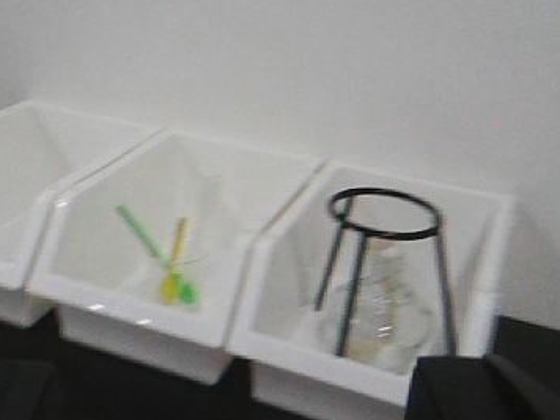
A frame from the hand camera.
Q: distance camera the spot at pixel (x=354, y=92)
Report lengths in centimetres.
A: about 66.9 centimetres
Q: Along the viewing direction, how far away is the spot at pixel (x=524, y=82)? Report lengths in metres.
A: about 0.622 metres
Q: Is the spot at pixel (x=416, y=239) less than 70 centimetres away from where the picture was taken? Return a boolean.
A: true
